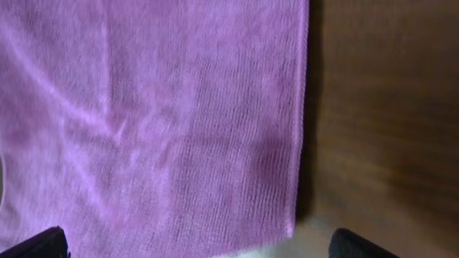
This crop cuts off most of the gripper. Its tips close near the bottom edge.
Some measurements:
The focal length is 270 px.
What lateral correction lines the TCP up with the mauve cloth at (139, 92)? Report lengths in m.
left 0.041
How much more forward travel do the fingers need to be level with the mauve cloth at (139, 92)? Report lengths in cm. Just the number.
12.6
